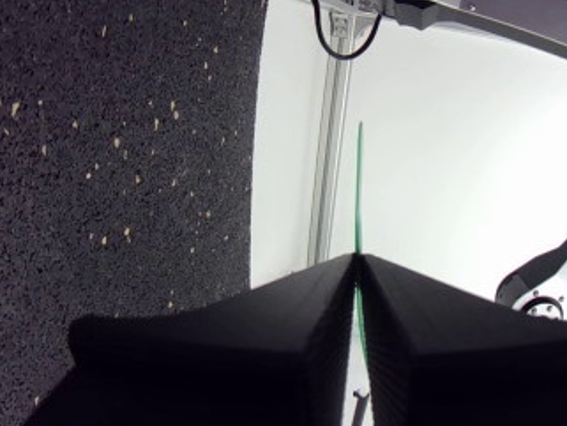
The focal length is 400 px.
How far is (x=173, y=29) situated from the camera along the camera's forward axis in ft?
0.76

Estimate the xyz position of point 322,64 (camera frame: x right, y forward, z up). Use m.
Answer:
(0.062, 0.652, 0.253)

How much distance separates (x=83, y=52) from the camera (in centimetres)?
16.8

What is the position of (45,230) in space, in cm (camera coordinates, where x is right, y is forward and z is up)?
(-11.9, 17.3, -1.3)

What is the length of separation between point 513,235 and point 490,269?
0.09 metres

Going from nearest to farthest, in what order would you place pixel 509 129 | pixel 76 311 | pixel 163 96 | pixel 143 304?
pixel 76 311
pixel 163 96
pixel 143 304
pixel 509 129

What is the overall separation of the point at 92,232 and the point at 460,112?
67.2 centimetres

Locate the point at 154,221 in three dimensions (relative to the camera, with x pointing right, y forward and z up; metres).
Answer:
(-0.089, 0.268, -0.008)

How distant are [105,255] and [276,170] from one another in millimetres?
348

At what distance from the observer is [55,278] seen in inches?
7.27

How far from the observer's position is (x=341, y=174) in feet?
2.63

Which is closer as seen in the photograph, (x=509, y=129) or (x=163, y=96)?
(x=163, y=96)

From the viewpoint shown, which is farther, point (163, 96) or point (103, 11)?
point (163, 96)

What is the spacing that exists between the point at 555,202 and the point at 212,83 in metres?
0.72

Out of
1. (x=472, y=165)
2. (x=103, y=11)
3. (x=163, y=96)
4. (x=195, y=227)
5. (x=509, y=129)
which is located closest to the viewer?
(x=103, y=11)

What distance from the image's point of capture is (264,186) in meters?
0.51

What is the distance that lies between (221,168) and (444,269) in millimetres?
632

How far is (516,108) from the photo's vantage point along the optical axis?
0.64 metres

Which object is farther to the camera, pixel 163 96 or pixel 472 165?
pixel 472 165

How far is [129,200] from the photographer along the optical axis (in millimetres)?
238

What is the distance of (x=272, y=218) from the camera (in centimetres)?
57.1

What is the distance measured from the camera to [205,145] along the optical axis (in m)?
0.32

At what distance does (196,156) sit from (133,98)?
94 mm
